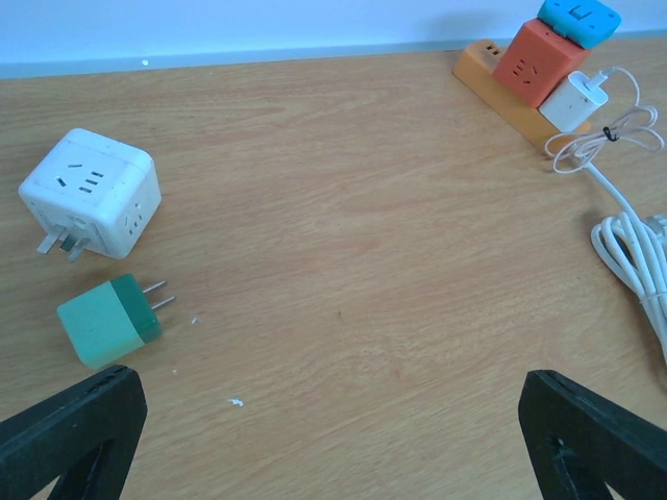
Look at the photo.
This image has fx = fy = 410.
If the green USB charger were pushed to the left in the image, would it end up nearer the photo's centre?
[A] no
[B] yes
[A]
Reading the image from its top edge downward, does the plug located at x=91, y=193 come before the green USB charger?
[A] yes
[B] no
[A]
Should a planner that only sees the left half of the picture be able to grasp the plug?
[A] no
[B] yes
[B]
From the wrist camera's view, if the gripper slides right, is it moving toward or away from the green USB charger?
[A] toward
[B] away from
[B]
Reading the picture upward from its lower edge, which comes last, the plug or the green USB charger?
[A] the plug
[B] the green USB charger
[A]
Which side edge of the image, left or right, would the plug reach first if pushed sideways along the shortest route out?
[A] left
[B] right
[A]
